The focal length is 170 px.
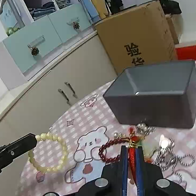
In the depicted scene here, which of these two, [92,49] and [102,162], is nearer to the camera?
[102,162]

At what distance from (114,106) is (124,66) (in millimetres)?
1027

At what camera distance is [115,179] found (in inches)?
3.02

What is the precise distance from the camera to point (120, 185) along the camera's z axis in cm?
7.2

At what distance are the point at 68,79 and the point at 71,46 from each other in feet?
0.923

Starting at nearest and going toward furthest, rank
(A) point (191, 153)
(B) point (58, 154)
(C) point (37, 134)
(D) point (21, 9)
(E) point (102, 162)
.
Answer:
1. (A) point (191, 153)
2. (E) point (102, 162)
3. (B) point (58, 154)
4. (C) point (37, 134)
5. (D) point (21, 9)

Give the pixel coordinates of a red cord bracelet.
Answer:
(131, 160)

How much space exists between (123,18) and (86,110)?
0.828 meters

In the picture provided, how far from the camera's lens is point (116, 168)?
8.6cm

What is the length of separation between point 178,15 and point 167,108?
1571 millimetres

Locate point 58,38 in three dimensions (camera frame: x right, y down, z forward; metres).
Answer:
(-0.283, -0.404, 1.066)

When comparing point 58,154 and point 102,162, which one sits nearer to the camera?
point 102,162

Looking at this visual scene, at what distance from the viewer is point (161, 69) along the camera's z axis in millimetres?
284

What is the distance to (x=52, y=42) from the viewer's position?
103.3cm

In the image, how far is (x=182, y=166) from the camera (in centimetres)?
17.8

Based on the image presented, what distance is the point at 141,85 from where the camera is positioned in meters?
0.329

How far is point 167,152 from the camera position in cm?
20.3

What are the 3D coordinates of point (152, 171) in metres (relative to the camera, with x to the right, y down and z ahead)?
(0.029, 0.041, 0.081)
